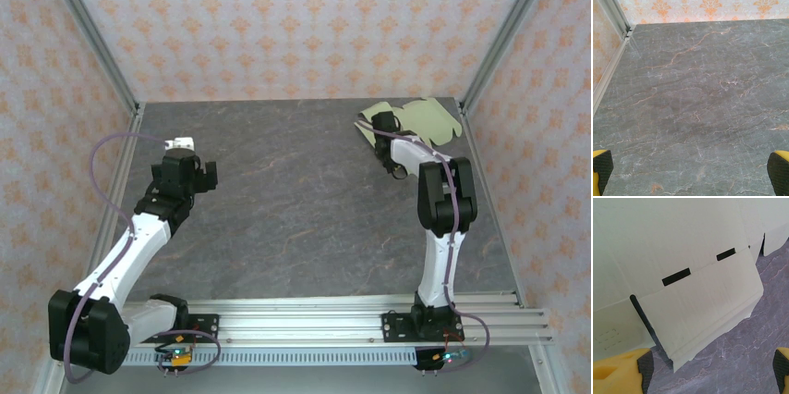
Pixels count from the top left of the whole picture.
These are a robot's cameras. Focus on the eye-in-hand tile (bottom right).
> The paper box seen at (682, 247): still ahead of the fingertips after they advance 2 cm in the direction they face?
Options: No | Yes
Yes
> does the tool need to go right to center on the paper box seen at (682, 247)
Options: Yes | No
No
